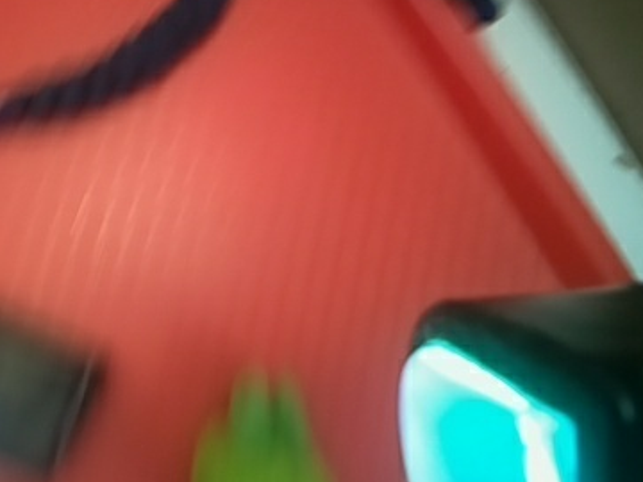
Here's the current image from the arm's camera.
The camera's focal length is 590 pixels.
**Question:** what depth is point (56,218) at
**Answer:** Approx. 20.4 cm.

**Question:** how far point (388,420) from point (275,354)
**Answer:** Approx. 4.8 cm.

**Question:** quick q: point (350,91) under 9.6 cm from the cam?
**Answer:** Nope.

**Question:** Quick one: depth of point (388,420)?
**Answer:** Approx. 22.8 cm.

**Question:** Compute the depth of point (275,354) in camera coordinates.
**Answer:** Approx. 22.1 cm.

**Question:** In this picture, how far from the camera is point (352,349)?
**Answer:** Approx. 22.8 cm.

